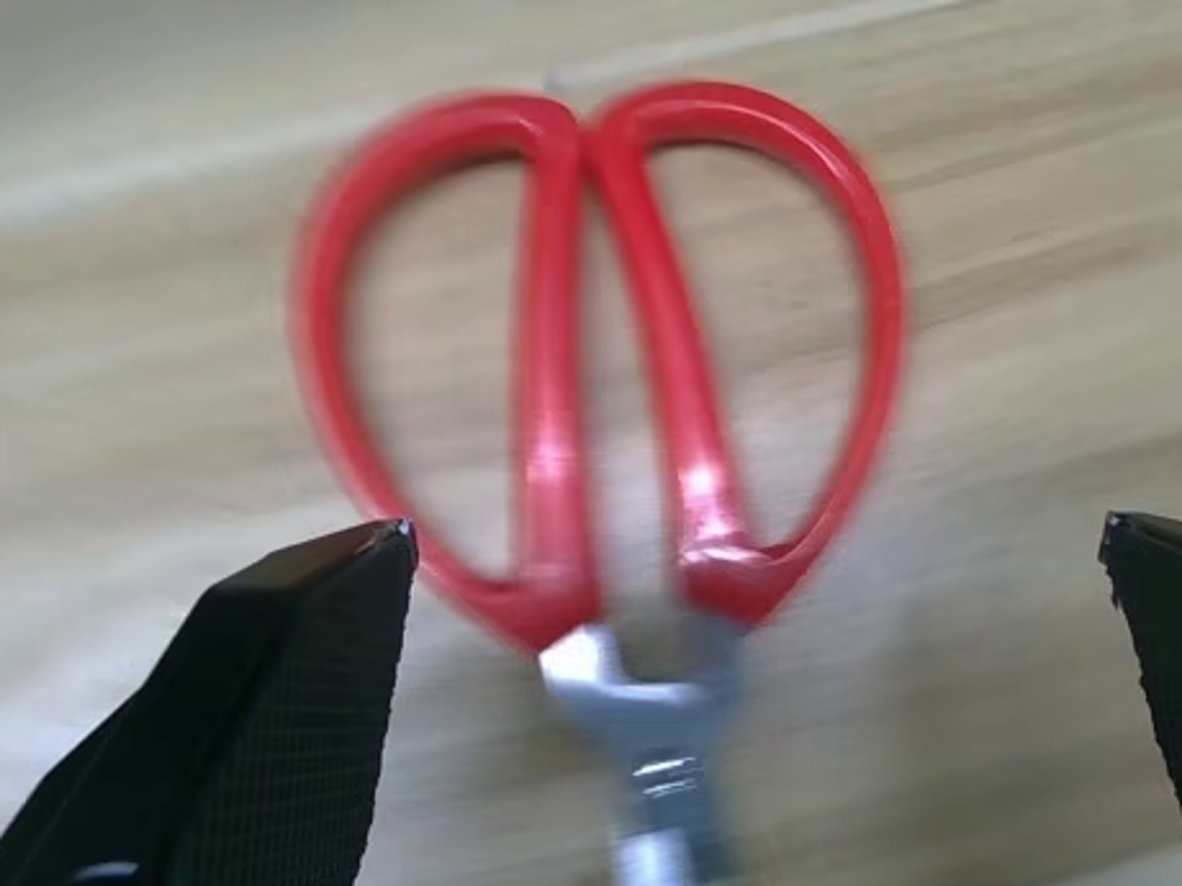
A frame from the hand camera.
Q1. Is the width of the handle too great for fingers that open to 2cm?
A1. yes

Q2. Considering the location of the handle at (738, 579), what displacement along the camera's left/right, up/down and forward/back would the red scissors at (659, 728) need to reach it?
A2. 1.1cm to the right, 2.1cm up and 0.1cm forward

